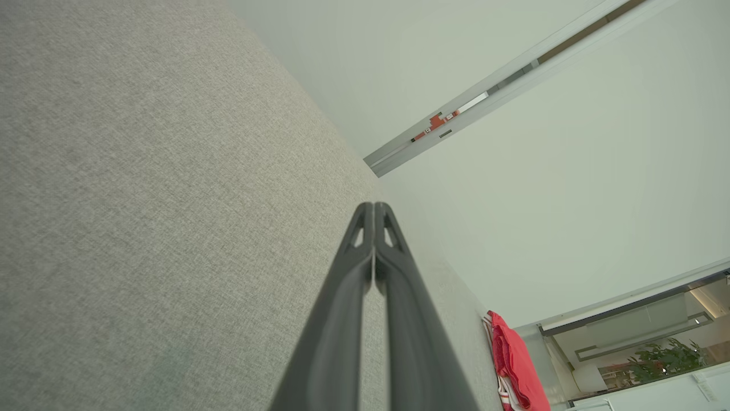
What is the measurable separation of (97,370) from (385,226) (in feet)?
0.50

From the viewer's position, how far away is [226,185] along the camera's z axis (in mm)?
220

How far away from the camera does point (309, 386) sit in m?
0.05

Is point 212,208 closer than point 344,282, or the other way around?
point 344,282

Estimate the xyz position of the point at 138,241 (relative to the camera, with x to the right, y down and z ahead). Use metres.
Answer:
(-0.130, 0.027, 0.156)

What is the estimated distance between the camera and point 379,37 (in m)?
0.66

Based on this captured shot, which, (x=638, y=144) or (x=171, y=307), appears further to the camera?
(x=638, y=144)

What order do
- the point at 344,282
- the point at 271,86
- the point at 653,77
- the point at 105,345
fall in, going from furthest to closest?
the point at 653,77 > the point at 271,86 > the point at 105,345 > the point at 344,282

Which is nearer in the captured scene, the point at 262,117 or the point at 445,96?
the point at 262,117

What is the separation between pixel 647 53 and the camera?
0.61 meters

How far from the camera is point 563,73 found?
0.66m

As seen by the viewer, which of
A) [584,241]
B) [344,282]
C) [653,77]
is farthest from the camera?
[584,241]

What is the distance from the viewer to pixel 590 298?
3.464ft

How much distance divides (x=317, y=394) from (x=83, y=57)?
10.05 inches

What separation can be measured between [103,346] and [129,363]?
1.5 cm

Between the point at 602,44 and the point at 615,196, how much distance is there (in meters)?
0.45

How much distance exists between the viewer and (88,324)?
0.13 metres

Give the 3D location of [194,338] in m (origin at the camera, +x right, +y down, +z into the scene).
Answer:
(-0.099, 0.083, 0.159)

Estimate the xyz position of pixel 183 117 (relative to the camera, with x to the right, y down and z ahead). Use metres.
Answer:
(-0.144, -0.062, 0.219)

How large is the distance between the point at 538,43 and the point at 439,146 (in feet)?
1.07

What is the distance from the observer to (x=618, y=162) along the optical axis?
2.487 ft

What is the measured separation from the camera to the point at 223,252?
0.636ft

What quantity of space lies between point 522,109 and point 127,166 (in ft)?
2.63
